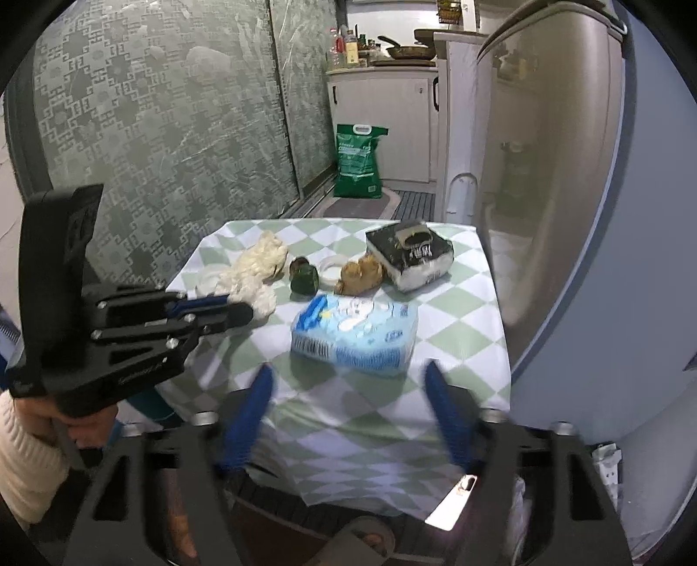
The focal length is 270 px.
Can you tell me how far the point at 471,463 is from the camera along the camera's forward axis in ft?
0.201

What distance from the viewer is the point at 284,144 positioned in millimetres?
948

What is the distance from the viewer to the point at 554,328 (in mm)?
159

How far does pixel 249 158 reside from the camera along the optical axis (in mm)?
783

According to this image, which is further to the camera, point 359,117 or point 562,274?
point 359,117

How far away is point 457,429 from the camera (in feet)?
0.244

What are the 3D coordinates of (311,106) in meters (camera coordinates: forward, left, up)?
(1.115, 0.187, 0.960)

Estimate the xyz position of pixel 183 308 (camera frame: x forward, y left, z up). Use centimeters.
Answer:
(15.4, 10.9, -0.9)

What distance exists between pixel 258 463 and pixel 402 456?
0.646 feet

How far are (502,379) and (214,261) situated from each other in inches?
11.46

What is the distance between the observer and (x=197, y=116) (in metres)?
0.524

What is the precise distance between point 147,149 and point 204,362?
57.9 cm

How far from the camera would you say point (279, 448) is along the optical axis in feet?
0.559

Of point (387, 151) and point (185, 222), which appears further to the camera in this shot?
point (387, 151)

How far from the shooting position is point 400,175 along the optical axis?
1384mm

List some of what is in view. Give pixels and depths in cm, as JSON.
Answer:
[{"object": "glossy blue pack", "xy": [354, 330], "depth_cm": 15.8}, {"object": "worktop", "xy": [457, 314], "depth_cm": 18.2}]

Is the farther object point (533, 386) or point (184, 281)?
point (184, 281)

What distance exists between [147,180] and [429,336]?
661 mm
